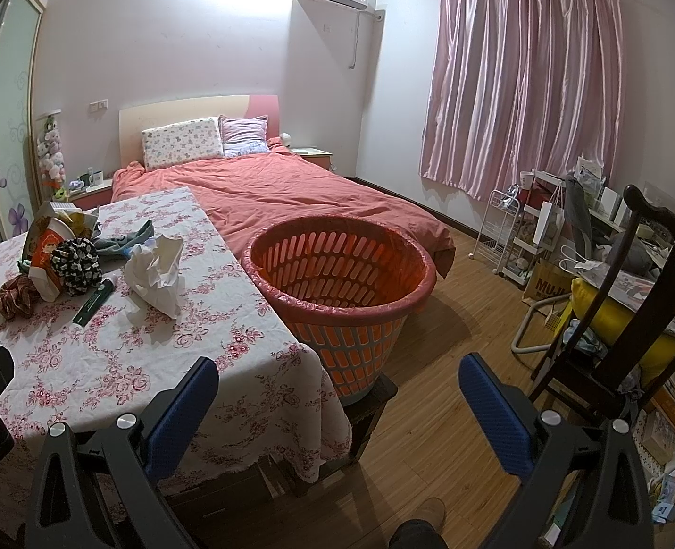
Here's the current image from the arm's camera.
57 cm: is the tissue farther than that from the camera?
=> no
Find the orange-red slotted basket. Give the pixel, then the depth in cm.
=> (341, 293), 58.6 cm
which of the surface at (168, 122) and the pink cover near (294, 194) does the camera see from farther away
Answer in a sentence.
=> My answer is the surface at (168, 122).
